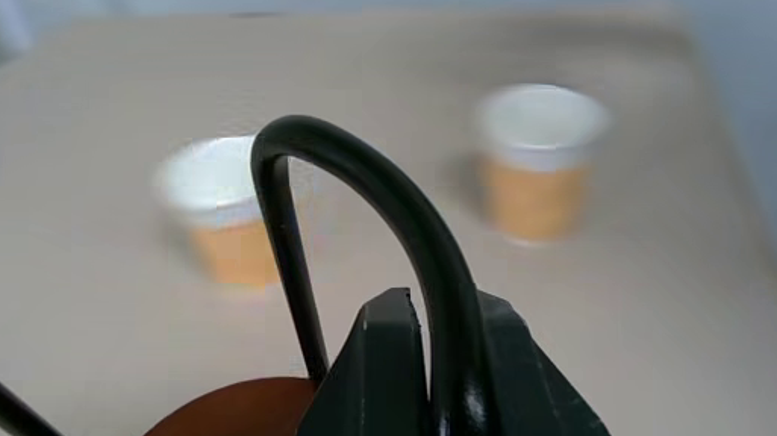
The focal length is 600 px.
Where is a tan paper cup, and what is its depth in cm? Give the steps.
Location: (541, 129)
Endpoints: (507, 235), (555, 87)
Apparent size = sqrt((555 - 507)^2 + (235 - 87)^2) = 156 px
Physical size: about 10.0 cm
Distance = focal length * physical size / apparent size = 600 * 10.0 / 156 = 38.5 cm
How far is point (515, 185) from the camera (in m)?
0.361
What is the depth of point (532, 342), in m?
0.073
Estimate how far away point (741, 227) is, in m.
0.387
